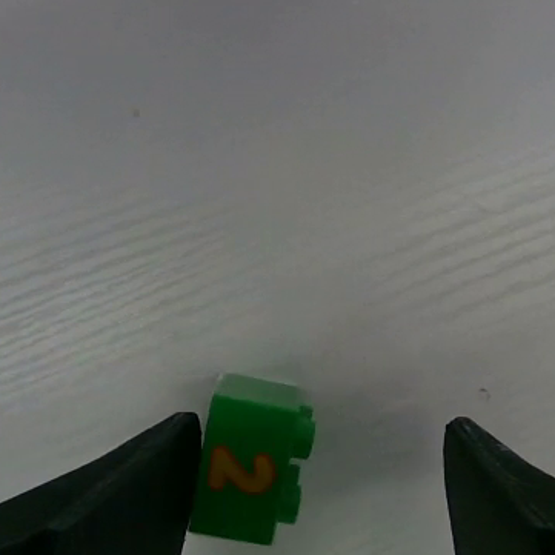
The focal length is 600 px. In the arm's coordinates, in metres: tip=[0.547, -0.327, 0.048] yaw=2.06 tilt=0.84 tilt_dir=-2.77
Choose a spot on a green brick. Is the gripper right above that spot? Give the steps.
Green brick: at (259, 423)
Going straight down, the gripper lands at: (317, 428)
Gap right in the picture ≈ -0.014 m
Gap up in the picture ≈ 0.005 m
Picture right, in the arm's axes = (cos(yaw), sin(yaw)) = (cos(2.06), sin(2.06)) = (-0.470, 0.883)
Picture up, in the arm's axes = (-sin(yaw), cos(yaw)) = (-0.883, -0.470)
Move = gap right * picture right + gap up * picture up = -0.014 * (-0.470, 0.883) + 0.005 * (-0.883, -0.470) = (0.002, -0.015) m
Target = tip + move = (0.547, -0.327) + (0.002, -0.015) = (0.549, -0.342) m
Length of the move = sqrt(0.002^2 + (-0.015)^2) = 0.015 m
Lined up (within 0.02 m)? 0.015 < 0.02, so yes
